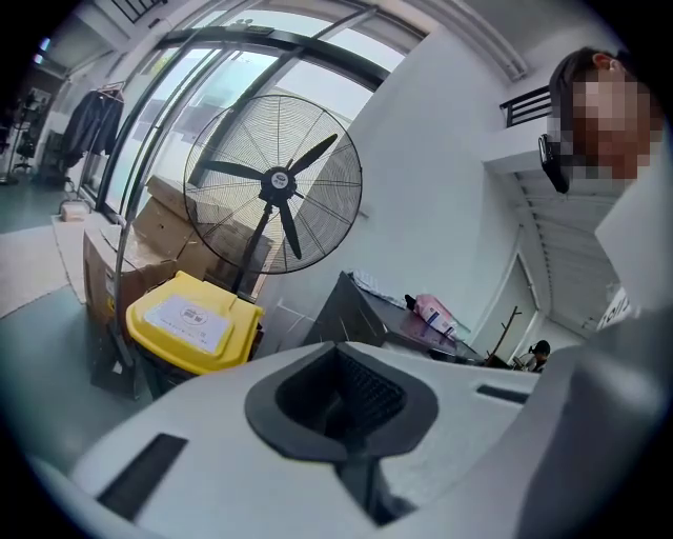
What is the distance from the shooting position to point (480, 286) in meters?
1.361

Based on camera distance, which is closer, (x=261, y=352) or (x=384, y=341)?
(x=384, y=341)

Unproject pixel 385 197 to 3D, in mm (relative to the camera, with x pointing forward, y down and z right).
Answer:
(977, -465, 332)

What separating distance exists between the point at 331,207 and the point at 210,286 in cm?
63.4

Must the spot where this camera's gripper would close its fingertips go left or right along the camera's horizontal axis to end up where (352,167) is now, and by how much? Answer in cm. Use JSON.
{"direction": "right", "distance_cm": 7.4}

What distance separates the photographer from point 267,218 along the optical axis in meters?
0.684

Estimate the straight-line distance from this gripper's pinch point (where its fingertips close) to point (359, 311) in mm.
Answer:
347

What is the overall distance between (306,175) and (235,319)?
644mm

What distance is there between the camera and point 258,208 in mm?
628

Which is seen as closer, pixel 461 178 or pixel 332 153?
pixel 332 153

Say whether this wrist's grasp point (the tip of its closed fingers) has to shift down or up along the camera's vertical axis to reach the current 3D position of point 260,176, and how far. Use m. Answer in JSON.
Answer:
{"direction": "up", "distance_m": 0.418}

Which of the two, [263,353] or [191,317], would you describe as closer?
[191,317]

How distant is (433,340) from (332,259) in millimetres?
732

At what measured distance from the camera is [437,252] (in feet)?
3.730

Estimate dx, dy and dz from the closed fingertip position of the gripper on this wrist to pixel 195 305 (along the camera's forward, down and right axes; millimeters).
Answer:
(294, 71, -460)

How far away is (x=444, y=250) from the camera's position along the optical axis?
114.5cm

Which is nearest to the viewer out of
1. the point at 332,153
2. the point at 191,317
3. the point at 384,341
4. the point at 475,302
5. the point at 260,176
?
the point at 384,341

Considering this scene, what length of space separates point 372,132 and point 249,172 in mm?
858

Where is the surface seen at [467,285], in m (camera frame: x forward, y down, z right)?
(1.301, 0.185, 1.311)

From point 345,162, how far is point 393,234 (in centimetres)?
58.4

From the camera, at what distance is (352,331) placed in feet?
1.377

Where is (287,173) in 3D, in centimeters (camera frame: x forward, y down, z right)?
(58.2, -38.8, -19.7)

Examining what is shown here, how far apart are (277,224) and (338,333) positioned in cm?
54.0

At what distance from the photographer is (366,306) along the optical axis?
419mm

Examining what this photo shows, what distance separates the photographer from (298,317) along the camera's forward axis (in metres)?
0.843

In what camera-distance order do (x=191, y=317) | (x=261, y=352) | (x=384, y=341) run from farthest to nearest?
(x=261, y=352), (x=191, y=317), (x=384, y=341)

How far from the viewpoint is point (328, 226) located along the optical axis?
2.425ft
